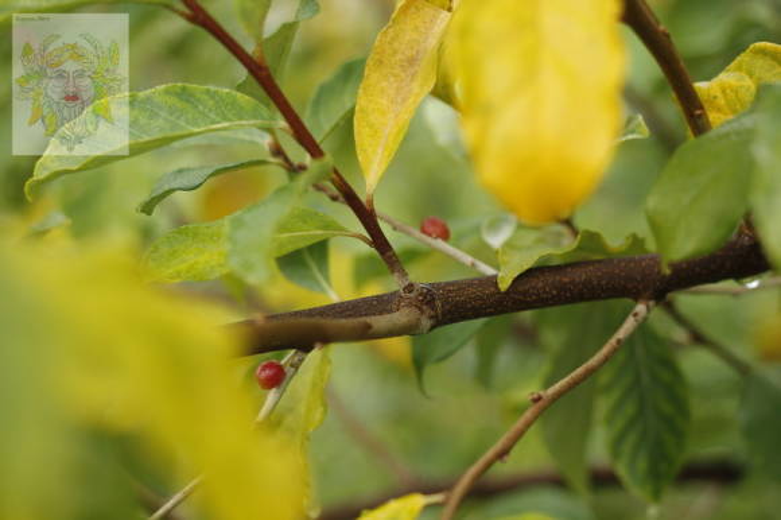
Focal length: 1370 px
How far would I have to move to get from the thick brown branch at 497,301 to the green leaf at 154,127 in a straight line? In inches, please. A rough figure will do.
That's roughly 4 in.

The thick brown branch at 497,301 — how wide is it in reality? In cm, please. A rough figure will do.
Looks like 1 cm.

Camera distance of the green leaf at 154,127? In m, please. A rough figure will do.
Maybe 0.32 m.

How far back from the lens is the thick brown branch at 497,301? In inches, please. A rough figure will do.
It's 14 in away.

